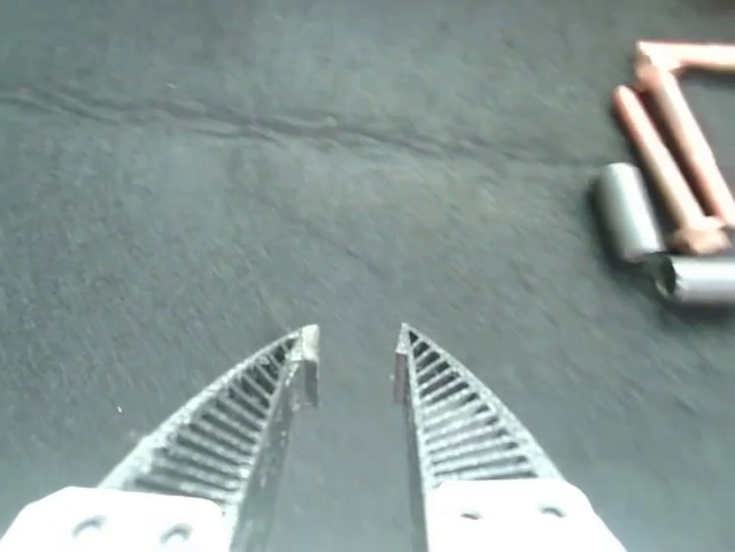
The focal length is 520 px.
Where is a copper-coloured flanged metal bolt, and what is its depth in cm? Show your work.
Location: (655, 62)
Edge pixels: (648, 50), (714, 214)
Size in the image = sqrt((714 - 648)^2 + (214 - 50)^2) = 177 px
Actual size: about 7.3 cm
Distance = focal length * actual size / size in the image = 520 * 7.3 / 177 = 21.4 cm
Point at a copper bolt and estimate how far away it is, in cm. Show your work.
Location: (697, 236)
Edge pixels: (644, 107), (705, 253)
Size in the image = sqrt((705 - 644)^2 + (253 - 107)^2) = 158 px
Actual size: about 6.4 cm
Distance = focal length * actual size / size in the image = 520 * 6.4 / 158 = 21.1 cm
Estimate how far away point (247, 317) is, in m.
0.20
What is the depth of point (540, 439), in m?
0.19
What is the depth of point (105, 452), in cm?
19.1
